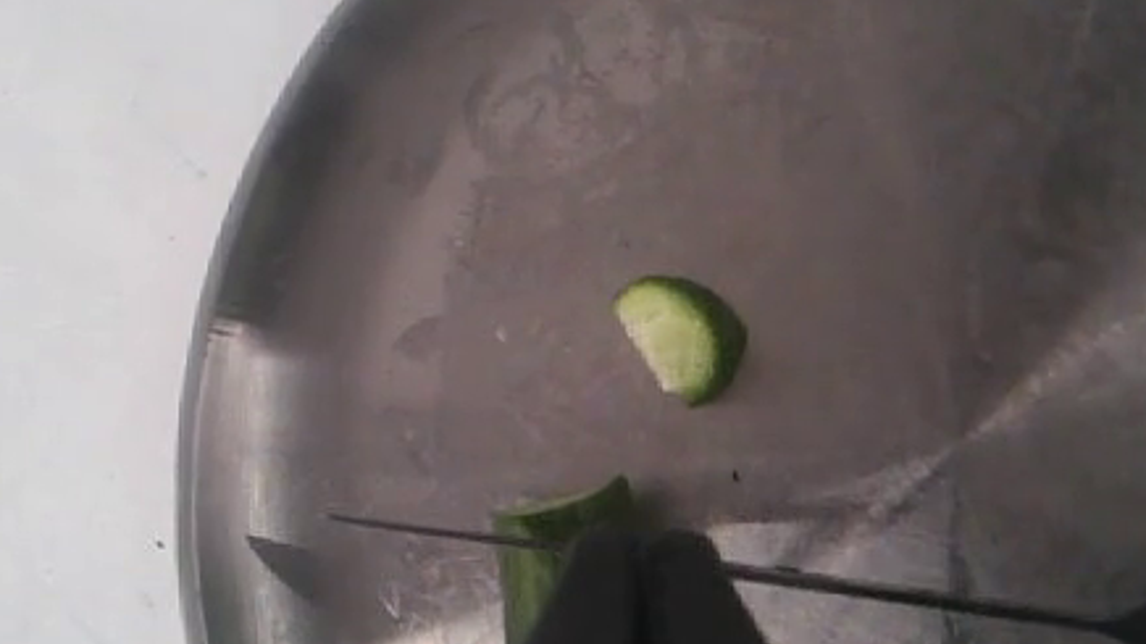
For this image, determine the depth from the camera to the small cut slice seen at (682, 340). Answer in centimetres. Approximately 21.8 cm
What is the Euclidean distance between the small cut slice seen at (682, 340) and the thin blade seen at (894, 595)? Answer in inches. Approximately 2.1 in
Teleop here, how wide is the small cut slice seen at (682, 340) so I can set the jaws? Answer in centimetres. Approximately 1.8 cm
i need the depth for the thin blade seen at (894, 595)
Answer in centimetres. Approximately 21.0 cm
